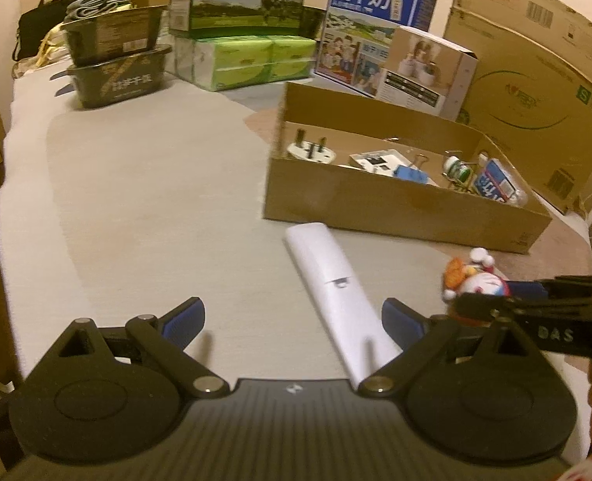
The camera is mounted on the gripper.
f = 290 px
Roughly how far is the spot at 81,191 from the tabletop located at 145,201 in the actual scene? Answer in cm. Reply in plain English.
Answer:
The vector from the spot at 81,191 to the tabletop located at 145,201 has a length of 8.6 centimeters.
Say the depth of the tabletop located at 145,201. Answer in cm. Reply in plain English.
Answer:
The tabletop located at 145,201 has a depth from the camera of 25.0 centimeters.
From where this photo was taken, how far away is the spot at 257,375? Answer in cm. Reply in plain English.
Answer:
The camera is separated from the spot at 257,375 by 16.5 centimeters.
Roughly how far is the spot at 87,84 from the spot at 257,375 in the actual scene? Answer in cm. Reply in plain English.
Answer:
Going straight from the spot at 87,84 to the spot at 257,375 covers 50.6 centimeters.
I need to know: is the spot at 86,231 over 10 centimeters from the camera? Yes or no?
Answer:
Yes.
